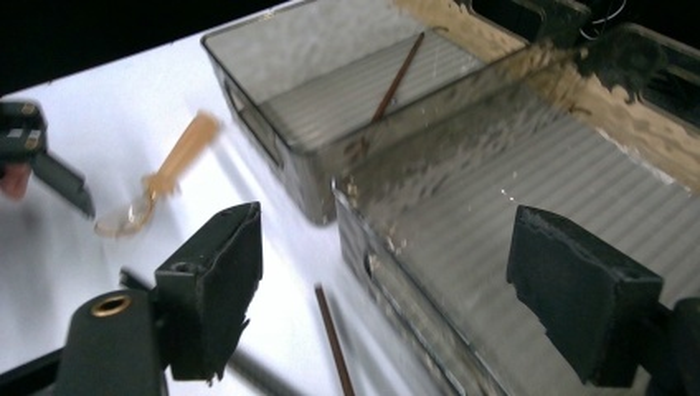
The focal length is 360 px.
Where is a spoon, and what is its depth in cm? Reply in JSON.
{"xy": [122, 221], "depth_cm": 26.4}
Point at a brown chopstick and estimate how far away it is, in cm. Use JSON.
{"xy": [331, 334], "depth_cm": 20.3}
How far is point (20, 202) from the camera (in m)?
0.280
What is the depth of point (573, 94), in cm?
29.7
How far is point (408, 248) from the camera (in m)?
0.241
